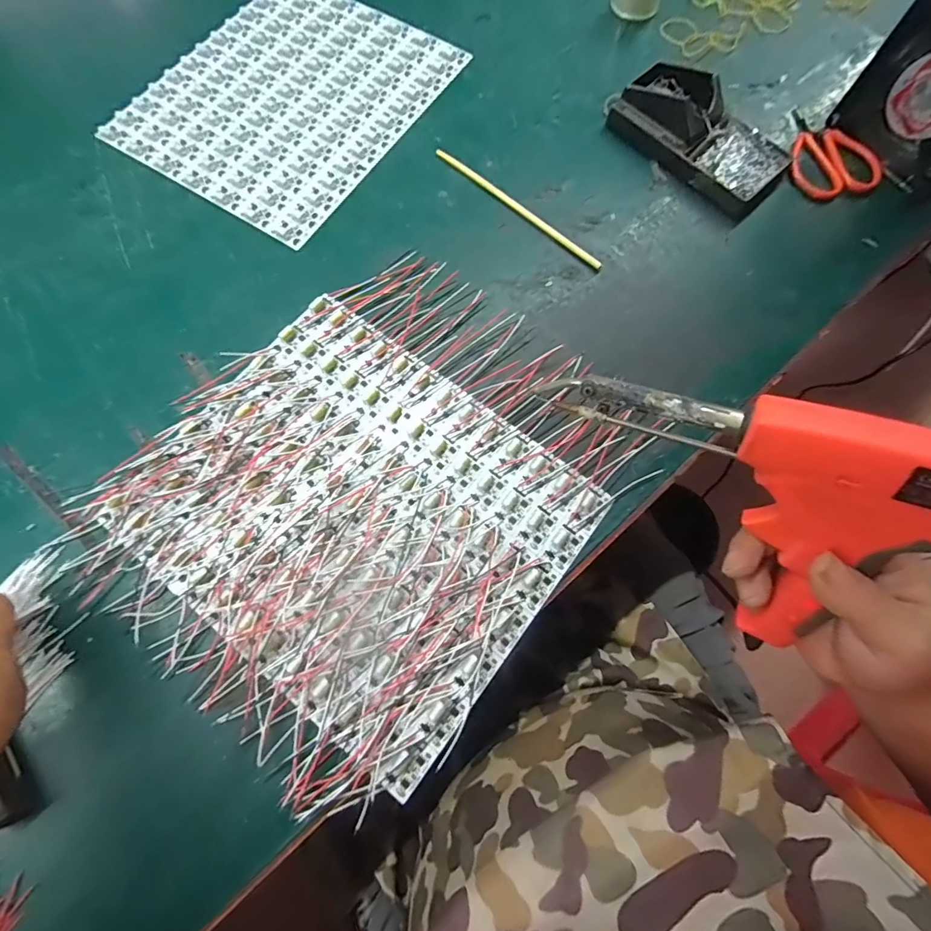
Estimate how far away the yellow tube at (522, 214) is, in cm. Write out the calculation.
Edge pixels: (437, 149), (601, 270)
True size ≈ 18.4 cm
Apparent size = √((601 - 437)² + (270 - 149)²) = 204 px
Focal length ≈ 460 px
Distance = focal length · true size / apparent size = 460 · 18.4 / 204 = 41.5 cm
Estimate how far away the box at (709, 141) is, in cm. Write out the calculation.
Edge pixels: (631, 82), (776, 186)
True size ≈ 16.4 cm
Apparent size = √((776 - 631)² + (186 - 82)²) = 178 px
Distance = focal length · true size / apparent size = 460 · 16.4 / 178 = 42.4 cm
